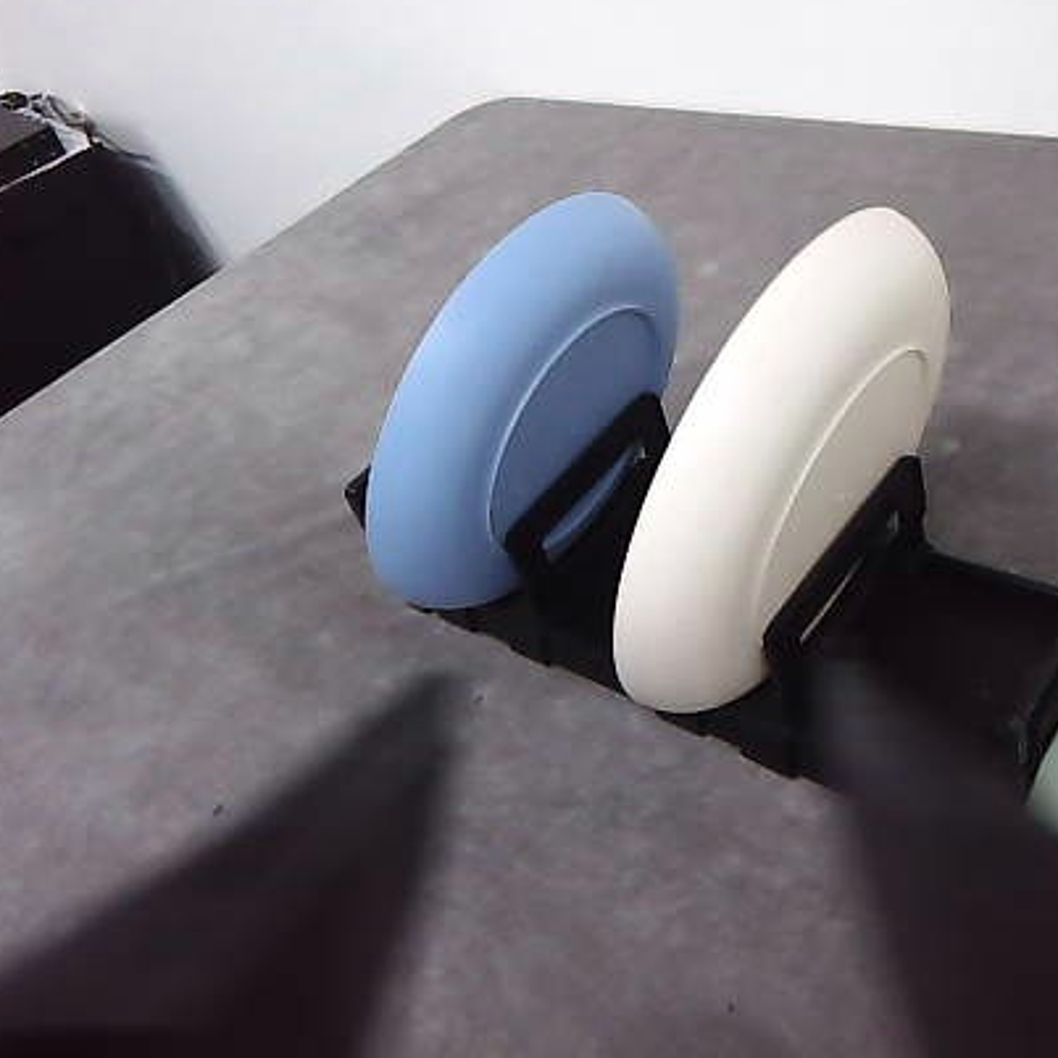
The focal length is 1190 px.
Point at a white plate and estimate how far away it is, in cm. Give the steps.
Position in the image: (819, 385)
Endpoints: (625, 689), (925, 237)
Apparent size = √((925 − 625)² + (689 − 237)²) = 542 px
Physical size ≈ 18.3 cm
Depth = focal length × physical size ÷ apparent size = 1190 × 18.3 ÷ 542 = 40.2 cm
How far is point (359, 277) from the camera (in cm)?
90.5
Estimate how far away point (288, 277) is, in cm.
94.0
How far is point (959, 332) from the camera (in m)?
0.65
